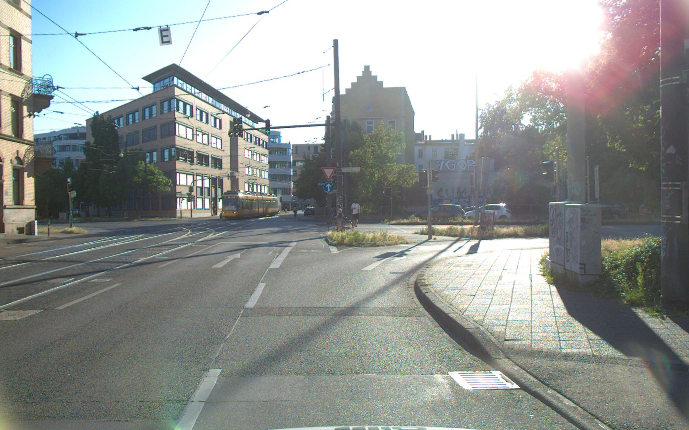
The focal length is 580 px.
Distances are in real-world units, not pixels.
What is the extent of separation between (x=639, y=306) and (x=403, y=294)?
4070mm

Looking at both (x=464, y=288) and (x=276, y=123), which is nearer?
(x=464, y=288)

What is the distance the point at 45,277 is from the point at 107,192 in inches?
2734

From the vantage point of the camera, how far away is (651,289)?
839 centimetres

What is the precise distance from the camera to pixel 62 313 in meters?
8.61

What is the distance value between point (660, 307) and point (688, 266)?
24.8 inches

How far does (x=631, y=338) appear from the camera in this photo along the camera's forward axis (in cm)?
617

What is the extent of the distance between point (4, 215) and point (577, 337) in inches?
1227

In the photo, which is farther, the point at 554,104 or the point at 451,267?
the point at 554,104

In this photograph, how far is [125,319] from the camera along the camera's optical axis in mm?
7922

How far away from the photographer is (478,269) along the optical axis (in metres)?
13.2

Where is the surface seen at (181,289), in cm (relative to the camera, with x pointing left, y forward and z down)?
(316, 1084, 140)

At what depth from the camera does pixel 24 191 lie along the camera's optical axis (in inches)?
1265

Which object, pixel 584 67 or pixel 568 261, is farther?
pixel 584 67

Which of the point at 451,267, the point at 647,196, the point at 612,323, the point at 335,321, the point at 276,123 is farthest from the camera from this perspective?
the point at 647,196

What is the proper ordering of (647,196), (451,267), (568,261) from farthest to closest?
(647,196) > (451,267) > (568,261)

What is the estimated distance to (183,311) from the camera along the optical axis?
28.1 ft

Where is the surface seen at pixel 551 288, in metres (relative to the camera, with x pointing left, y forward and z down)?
(-3.36, 9.68, 1.23)

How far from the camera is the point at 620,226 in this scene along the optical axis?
33383 mm

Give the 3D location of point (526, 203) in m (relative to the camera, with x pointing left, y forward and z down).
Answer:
(-16.68, 54.93, -0.73)

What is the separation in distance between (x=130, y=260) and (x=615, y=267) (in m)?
13.1

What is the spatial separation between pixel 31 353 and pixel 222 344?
199cm

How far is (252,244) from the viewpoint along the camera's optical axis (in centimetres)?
2354
